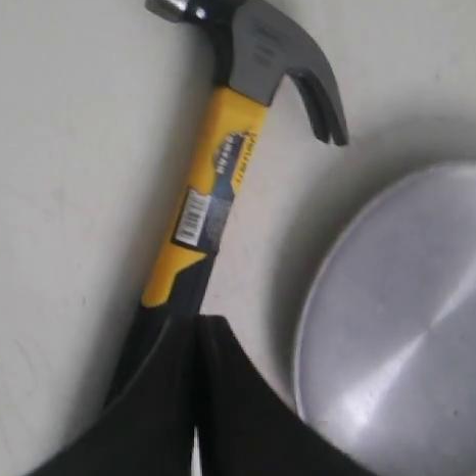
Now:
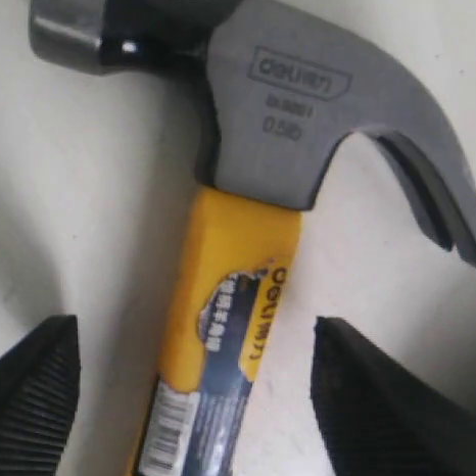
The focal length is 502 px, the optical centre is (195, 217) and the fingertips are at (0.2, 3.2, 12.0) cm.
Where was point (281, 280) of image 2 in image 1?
[254, 141]
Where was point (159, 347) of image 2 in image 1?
[189, 174]
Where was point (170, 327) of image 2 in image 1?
[197, 160]
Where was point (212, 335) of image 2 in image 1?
[220, 165]
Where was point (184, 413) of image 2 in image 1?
[202, 205]
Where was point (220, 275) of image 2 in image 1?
[227, 133]
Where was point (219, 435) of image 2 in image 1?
[217, 221]
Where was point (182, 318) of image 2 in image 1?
[205, 154]
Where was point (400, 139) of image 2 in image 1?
[309, 75]
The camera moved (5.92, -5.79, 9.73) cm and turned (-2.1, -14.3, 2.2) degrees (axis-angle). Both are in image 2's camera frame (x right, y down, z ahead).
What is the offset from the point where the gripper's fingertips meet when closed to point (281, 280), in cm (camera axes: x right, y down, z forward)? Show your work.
Match in image 1: (254, 141)
Lens distortion: small
Corrected for the turn = (254, 141) rotated by (2.1, 14.3, -2.2) degrees = (385, 112)
Disparity in y = 112 − 280 = -168 px
Pixels from centre = 112 − 217 = -105 px
Depth = (focal length × move down − pixels from centre × move ahead) / disparity = (502 × (-5.79) − (-105) × 9.73) / (-168) = (-2906.58 − (-1021.65)) / (-168) = -1884.93 / (-168) = 11.2 cm
Right of the camera = (x − centre x) × depth / focal length = (281 − 195) × 11.2 / 502 = 1.9 cm
Down from the camera = (y − centre y) × depth / focal length = (280 − 217) × 11.2 / 502 = 1.4 cm
Offset = (right, down, depth) − fingertips = (1.9, 1.4, 11.2) − (0.2, 3.2, 12.0) = (1.7, -1.8, -0.8) cm
Between the fingers? no
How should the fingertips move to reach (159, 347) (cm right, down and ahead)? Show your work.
Match in image 1: (189, 174)
Lens distortion: small
Corrected for the turn = (189, 174) rotated by (2.1, 14.3, -2.2) degrees = (315, 152)
Disparity in y = 152 − 347 = -195 px
Pixels from centre = 152 − 217 = -65 px
Depth = (focal length × move down − pixels from centre × move ahead) / disparity = (502 × (-5.79) − (-65) × 9.73) / (-195) = (-2906.58 − (-632.45)) / (-195) = -2274.13 / (-195) = 11.7 cm
Right of the camera = (x − centre x) × depth / focal length = (159 − 195) × 11.7 / 502 = -0.8 cm
Down from the camera = (y − centre y) × depth / focal length = (347 − 217) × 11.7 / 502 = 3.0 cm
Offset = (right, down, depth) − fingertips = (-0.8, 3.0, 11.7) − (0.2, 3.2, 12.0) = (-1.0, -0.2, -0.3) cm
Between the fingers? yes
